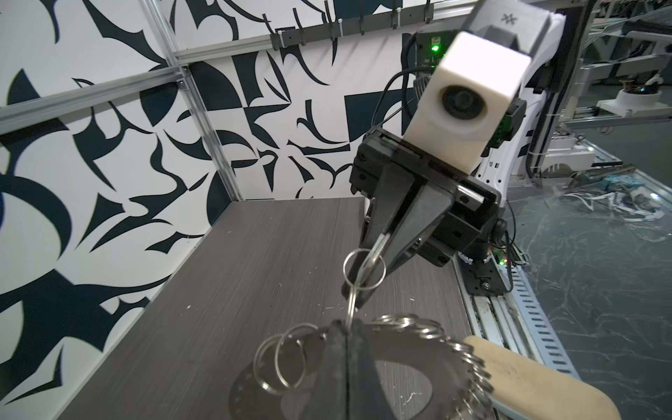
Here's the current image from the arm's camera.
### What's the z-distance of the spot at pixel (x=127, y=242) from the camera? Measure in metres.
It's 0.554 metres away.

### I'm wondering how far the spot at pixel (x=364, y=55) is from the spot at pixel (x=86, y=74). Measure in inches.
Close to 24.3 inches.

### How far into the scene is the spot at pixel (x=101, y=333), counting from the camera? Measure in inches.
19.5 inches.

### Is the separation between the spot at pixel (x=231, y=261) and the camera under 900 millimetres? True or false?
True

